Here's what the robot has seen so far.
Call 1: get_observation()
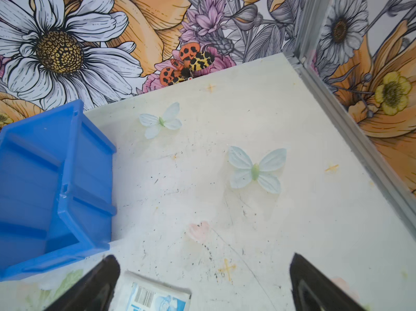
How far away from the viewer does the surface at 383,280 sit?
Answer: 22.3 cm
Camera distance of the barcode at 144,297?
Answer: 24.0 cm
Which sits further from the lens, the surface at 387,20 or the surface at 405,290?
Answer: The surface at 387,20
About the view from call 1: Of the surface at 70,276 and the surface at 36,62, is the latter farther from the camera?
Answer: Yes
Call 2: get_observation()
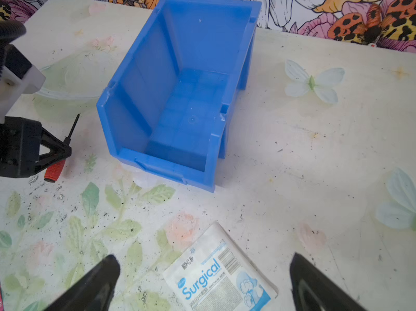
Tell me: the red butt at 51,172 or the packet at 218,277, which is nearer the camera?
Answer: The packet
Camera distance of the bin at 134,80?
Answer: 24.5 cm
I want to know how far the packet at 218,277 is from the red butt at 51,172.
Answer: 29.2 cm
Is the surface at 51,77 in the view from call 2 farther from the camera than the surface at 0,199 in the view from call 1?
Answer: Yes
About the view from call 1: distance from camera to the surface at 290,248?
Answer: 25.2 cm
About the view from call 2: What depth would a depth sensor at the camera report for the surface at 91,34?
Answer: 43.5 cm
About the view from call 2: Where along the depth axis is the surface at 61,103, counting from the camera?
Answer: 36.0 cm
